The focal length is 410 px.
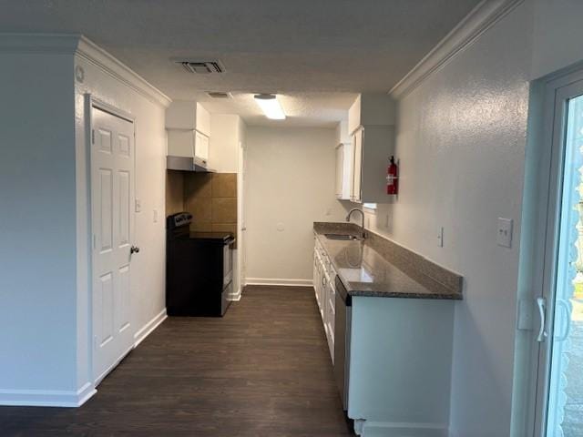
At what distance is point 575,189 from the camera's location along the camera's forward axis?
1543 millimetres

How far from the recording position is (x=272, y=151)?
20.4 ft

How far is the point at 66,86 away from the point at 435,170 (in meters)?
2.42

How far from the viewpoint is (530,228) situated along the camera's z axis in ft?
5.54

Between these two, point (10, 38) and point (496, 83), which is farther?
point (10, 38)

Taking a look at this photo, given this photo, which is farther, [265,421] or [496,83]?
[265,421]

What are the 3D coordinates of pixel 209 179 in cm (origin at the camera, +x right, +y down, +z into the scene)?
(-106, -50, 524)

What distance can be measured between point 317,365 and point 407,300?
4.35 ft

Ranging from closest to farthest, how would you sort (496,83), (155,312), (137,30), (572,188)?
(572,188) < (496,83) < (137,30) < (155,312)

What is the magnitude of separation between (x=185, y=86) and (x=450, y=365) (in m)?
3.08

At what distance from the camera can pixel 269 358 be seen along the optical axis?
350 cm

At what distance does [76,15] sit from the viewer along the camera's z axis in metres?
2.21

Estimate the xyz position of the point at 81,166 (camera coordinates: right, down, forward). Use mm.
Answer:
(-1371, -342, 2662)

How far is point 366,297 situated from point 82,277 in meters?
1.86

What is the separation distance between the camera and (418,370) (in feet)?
7.82

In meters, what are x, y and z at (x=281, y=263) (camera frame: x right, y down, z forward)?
(-0.15, 0.70, 6.33)

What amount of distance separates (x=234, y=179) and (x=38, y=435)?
3.48m

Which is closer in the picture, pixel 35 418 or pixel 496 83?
pixel 496 83

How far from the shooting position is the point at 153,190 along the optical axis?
407 centimetres

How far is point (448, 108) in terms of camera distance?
8.16ft

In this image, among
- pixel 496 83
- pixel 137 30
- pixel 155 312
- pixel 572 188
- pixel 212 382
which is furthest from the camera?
pixel 155 312

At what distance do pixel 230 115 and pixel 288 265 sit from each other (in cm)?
245

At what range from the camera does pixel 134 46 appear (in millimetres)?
2668
